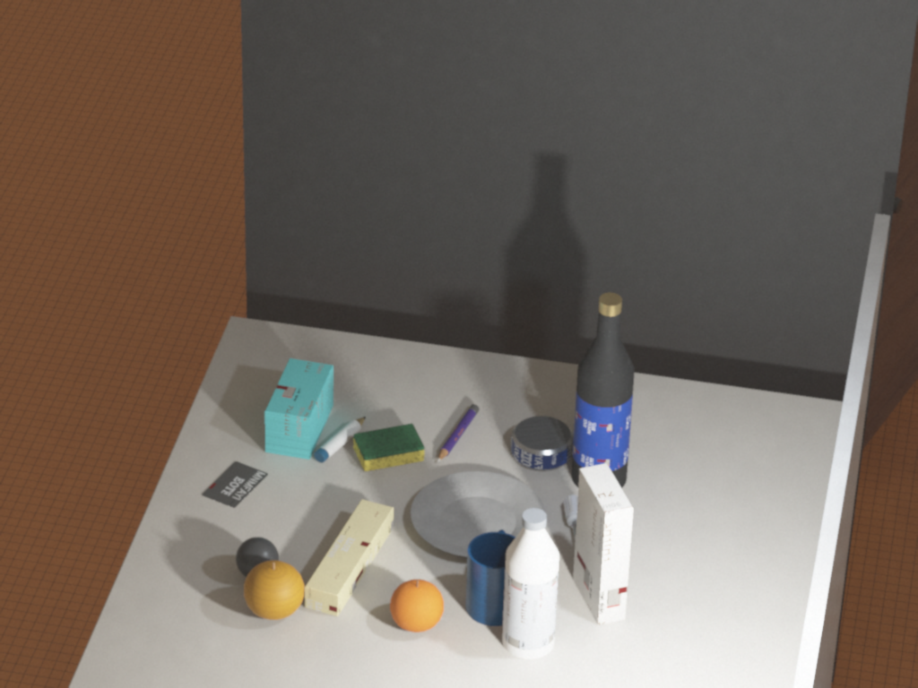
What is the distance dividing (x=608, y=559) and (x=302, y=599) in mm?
399

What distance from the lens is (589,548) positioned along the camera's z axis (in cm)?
415.6

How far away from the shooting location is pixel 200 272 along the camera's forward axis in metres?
5.894

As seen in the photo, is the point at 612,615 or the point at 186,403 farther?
the point at 186,403

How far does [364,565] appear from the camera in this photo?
13.907ft

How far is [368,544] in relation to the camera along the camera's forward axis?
13.914 ft

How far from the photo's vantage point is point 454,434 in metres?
4.468

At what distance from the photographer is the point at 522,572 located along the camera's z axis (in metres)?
4.041

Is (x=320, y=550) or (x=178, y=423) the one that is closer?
(x=320, y=550)

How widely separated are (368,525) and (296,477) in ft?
0.586

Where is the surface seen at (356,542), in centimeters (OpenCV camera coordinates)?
(-13.5, 26.1, 424.3)

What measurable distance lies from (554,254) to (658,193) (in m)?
0.195

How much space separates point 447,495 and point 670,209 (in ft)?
1.818

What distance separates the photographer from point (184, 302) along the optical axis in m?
5.820

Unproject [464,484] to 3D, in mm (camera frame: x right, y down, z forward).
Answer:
(8, 190, 4385)

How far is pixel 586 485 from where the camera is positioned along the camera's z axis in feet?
13.517

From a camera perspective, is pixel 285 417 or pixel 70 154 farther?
pixel 70 154

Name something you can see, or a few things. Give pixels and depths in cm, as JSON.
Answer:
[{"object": "marker", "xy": [458, 431], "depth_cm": 447.4}]
